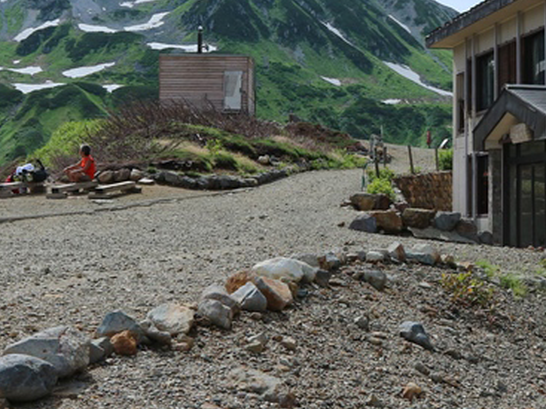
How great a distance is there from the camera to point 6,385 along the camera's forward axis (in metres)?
5.21

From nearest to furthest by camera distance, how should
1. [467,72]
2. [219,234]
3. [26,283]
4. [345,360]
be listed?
[345,360]
[26,283]
[219,234]
[467,72]

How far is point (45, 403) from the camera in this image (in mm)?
5306

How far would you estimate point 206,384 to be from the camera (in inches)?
225

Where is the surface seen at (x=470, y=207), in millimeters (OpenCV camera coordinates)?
(5385, 92, 24384)

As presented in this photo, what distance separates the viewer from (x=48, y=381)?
5.37m

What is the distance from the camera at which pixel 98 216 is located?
19.5m

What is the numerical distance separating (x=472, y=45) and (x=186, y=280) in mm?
17047

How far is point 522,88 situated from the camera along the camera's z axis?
16836 millimetres

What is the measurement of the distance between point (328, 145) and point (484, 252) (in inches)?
1134

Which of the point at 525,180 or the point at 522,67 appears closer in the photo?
the point at 525,180

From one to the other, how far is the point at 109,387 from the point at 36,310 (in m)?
2.32

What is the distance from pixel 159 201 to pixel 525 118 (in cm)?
999

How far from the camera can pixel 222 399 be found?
552cm

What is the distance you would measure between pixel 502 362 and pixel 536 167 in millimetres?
9453

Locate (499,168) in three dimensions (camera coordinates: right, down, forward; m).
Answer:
(4.68, -0.73, 18.45)

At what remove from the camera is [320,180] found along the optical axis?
98.0 ft

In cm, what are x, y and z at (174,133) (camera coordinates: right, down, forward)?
(-331, -250, 3232)

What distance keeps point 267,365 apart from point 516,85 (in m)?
12.2

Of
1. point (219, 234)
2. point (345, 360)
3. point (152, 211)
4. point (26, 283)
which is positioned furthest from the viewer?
point (152, 211)

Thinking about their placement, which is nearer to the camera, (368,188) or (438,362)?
(438,362)

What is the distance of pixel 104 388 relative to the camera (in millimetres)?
5532

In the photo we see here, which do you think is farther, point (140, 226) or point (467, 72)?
point (467, 72)
